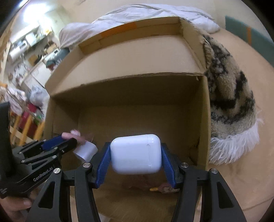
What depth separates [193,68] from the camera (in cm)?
9.0

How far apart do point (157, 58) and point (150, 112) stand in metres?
0.10

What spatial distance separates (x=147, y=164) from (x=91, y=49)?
1.043 feet

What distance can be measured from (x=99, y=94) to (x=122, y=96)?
0.04 metres

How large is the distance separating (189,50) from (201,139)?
4.76 inches

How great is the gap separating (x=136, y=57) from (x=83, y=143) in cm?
18.8

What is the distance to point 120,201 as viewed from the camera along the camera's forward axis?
132 mm

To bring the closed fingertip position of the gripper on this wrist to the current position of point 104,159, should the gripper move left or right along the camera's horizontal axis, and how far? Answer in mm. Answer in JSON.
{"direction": "left", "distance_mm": 30}

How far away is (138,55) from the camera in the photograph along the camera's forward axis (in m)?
0.13

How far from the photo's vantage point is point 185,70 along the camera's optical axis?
0.09 meters

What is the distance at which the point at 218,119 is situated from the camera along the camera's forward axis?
154mm

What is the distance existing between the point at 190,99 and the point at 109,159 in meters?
0.14

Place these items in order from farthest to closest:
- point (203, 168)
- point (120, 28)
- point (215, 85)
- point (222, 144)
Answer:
point (120, 28) > point (215, 85) > point (222, 144) > point (203, 168)

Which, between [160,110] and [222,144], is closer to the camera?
[222,144]

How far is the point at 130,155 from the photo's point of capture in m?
0.10

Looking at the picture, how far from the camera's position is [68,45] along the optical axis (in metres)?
0.37

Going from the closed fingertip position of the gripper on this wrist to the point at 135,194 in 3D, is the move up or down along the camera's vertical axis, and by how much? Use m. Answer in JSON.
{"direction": "down", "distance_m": 0.103}

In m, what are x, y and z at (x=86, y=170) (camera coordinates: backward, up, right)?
(-0.066, -0.040, -0.037)

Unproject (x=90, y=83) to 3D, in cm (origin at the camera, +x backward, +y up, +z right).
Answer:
(-12.8, 4.8, -6.1)

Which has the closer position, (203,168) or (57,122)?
(203,168)

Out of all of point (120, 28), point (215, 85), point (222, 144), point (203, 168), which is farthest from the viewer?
point (120, 28)

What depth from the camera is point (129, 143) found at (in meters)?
0.10

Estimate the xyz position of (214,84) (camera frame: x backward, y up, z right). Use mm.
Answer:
(-153, 65, 149)

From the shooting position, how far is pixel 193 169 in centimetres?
6.6

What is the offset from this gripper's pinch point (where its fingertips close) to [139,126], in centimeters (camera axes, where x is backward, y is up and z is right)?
(-7.3, 2.1, 0.4)

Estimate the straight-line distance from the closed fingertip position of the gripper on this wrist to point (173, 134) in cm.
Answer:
8.2

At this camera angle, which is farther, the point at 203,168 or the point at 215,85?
the point at 215,85
